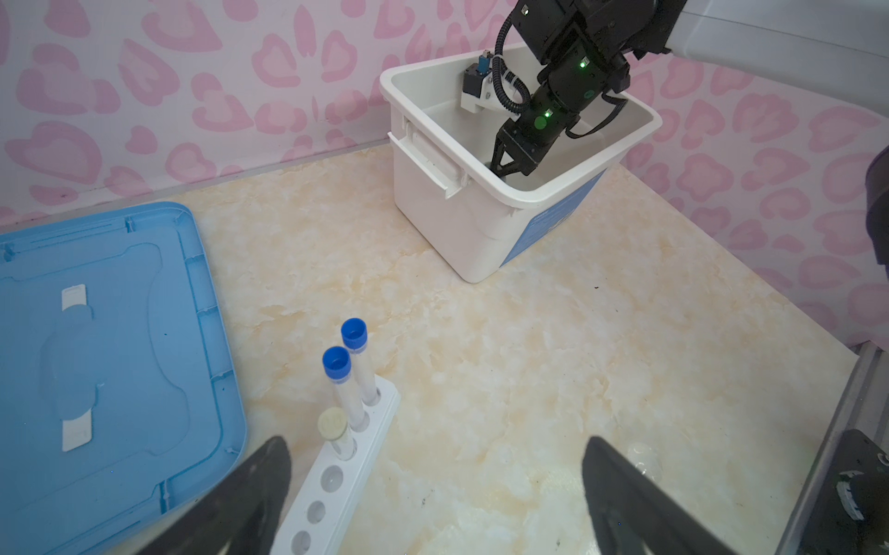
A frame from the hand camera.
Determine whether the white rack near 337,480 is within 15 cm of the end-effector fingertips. No
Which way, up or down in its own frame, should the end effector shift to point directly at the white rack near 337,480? Down
